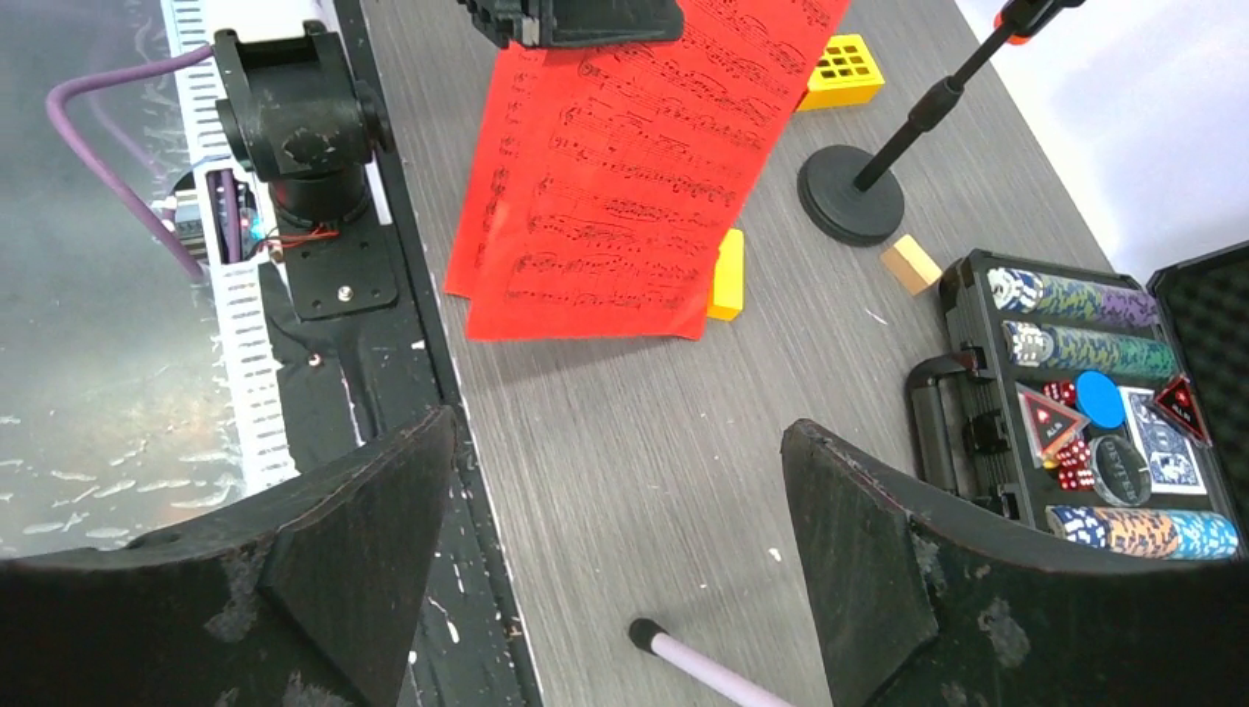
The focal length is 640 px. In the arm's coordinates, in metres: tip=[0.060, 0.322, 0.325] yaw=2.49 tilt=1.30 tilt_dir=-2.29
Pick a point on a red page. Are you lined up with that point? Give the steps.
Red page: pixel (657, 118)
Going straight down, the gripper lands at: (514, 560)
Gap right in the image ≈ 0.046 m
Gap up in the image ≈ 0.210 m
Image right, in the arm's axes = (cos(yaw), sin(yaw)) = (cos(2.49), sin(2.49)) = (-0.795, 0.606)
Image up, in the arm's axes = (-sin(yaw), cos(yaw)) = (-0.606, -0.795)
Move = gap right × image right + gap up × image up = 0.046 × (-0.795, 0.606) + 0.210 × (-0.606, -0.795) = (-0.164, -0.139) m
New position = tip + move = (0.060, 0.322) + (-0.164, -0.139) = (-0.104, 0.183) m
Distance to move = √((-0.164)² + (-0.139)²) = 0.215 m
Lined up (within 0.02 m)? 0.215 ≥ 0.02, so no
